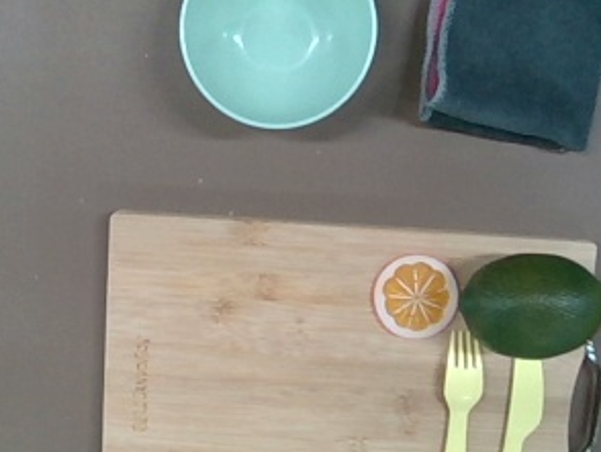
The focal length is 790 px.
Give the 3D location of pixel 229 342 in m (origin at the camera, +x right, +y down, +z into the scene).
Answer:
(-0.050, 0.080, 0.546)

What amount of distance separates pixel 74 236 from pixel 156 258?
63 mm

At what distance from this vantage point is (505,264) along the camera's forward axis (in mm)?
507

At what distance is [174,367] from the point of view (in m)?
0.548

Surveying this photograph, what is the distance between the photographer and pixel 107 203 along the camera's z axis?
54.3 cm

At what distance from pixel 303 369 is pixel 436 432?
4.04 inches

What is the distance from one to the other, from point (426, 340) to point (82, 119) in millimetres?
280

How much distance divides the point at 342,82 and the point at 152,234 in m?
0.163

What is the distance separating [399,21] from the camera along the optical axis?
0.532m

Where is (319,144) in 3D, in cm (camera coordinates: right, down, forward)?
(1.2, -5.6, 54.3)

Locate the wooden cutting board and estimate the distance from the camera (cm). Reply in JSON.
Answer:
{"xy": [342, 381], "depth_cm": 55.4}

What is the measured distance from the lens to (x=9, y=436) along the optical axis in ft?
1.855

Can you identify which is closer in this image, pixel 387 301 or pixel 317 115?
pixel 317 115

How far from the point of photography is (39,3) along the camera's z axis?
1.706ft

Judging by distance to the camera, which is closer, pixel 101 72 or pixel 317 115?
pixel 317 115

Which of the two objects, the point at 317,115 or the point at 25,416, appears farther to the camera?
the point at 25,416

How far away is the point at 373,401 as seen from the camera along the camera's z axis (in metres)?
0.557

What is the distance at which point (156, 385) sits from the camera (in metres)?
0.550
